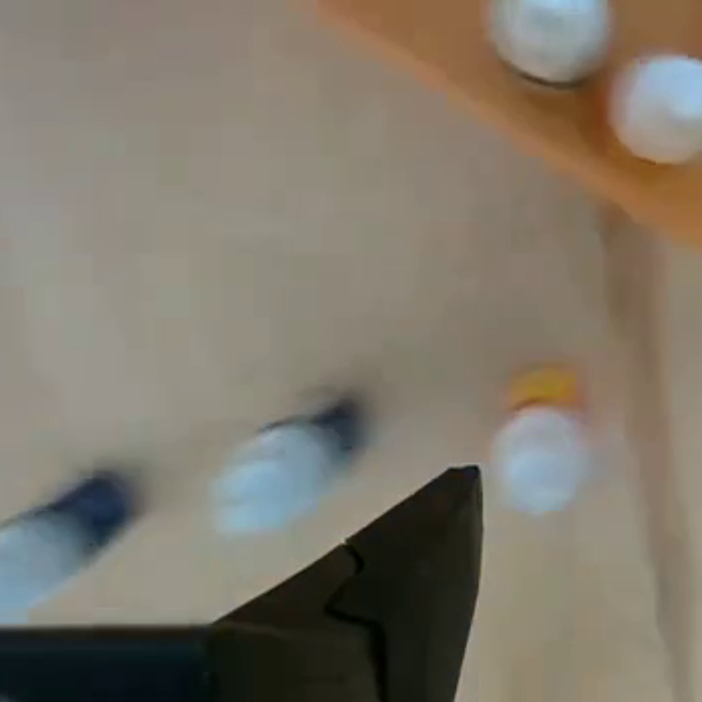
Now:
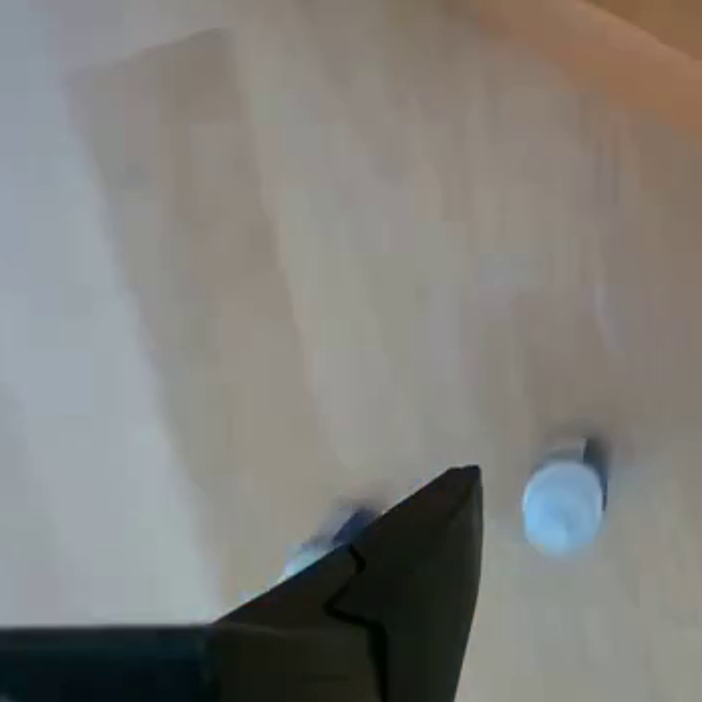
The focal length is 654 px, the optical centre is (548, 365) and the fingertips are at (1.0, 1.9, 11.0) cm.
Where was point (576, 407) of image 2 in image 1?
[327, 365]
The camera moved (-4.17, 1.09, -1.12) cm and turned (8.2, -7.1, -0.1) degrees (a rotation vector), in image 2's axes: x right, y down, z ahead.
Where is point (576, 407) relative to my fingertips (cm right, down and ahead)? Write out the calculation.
Same point in image 1: (327, 365)
Lens distortion: small
With the camera's turn undone = (327, 365) rotated by (-8.2, 7.1, 0.1) degrees = (412, 457)
Parallax in x = 412 - 576 = -164 px
Pixels from centre = 412 - 548 = -136 px
Depth = (focal length × move right - pixels from centre × move ahead) / parallax = (654 × (-4.17) - (-136) × (-1.12)) / (-164) = (-2727.18 - 152.32) / (-164) = -2879.5 / (-164) = 17.6 cm
Right of the camera = (x - centre x) × depth / focal length = (576 - 548) × 17.6 / 654 = 0.8 cm
Down from the camera = (y - centre y) × depth / focal length = (407 - 365) × 17.6 / 654 = 1.1 cm
Offset = (right, down, depth) - fingertips = (0.8, 1.1, 17.6) - (1.0, 1.9, 11.0) = (-0.2, -0.8, 6.6) cm
Between the fingers? no
